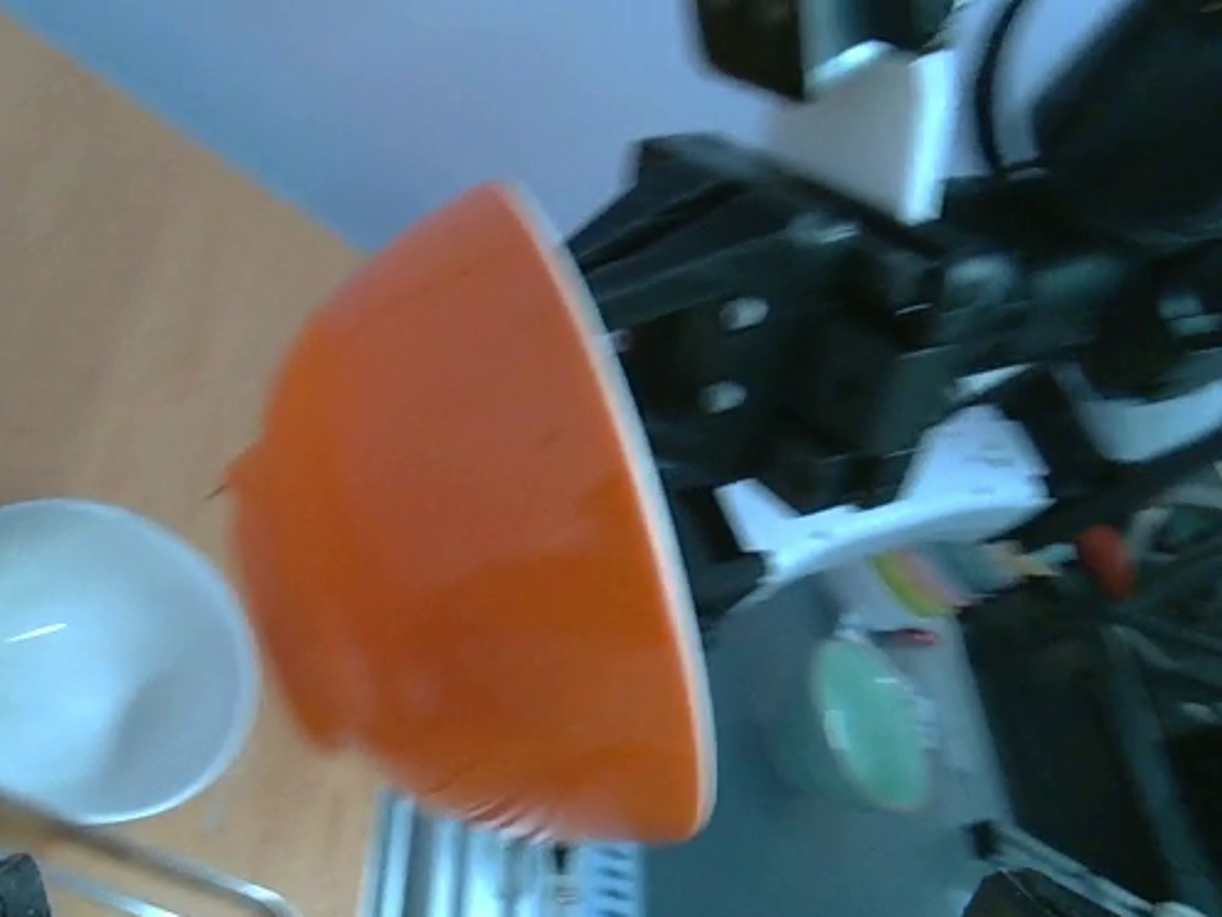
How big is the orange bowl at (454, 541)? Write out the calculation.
Actual size ≈ 9.2 cm
Edge pixels: (366, 268), (545, 834)
Apparent size = √((545 - 366)² + (834 - 268)²) = 594 px
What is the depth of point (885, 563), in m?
0.760
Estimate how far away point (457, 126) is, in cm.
62.4
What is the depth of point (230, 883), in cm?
37.4
